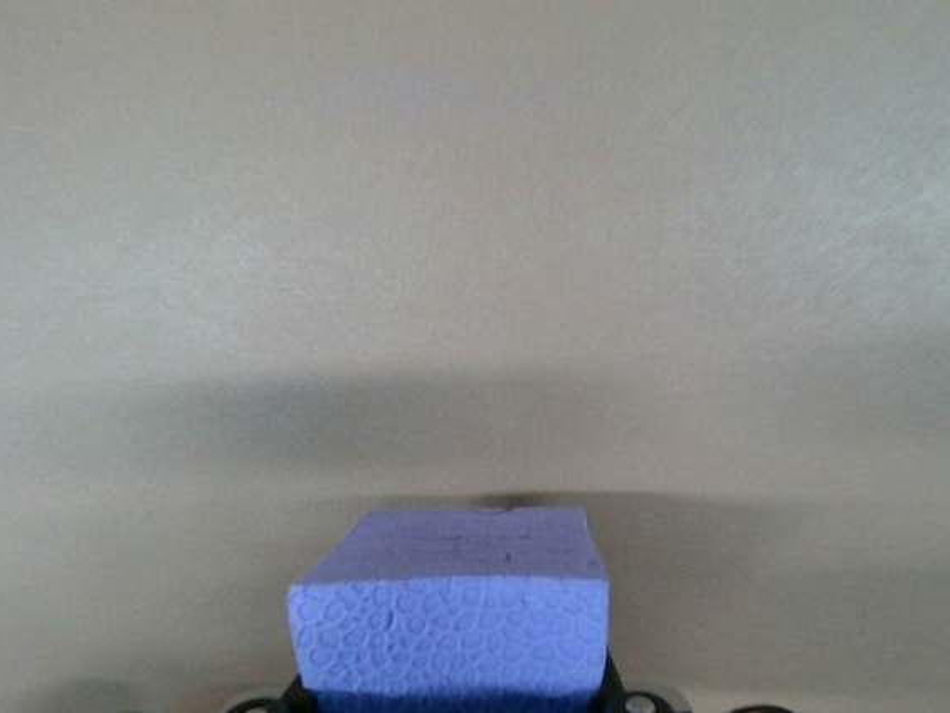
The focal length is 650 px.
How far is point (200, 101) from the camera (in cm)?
20.6
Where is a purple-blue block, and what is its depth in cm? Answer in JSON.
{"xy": [448, 626], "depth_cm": 11.7}
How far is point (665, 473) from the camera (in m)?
0.20
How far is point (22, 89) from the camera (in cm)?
21.6
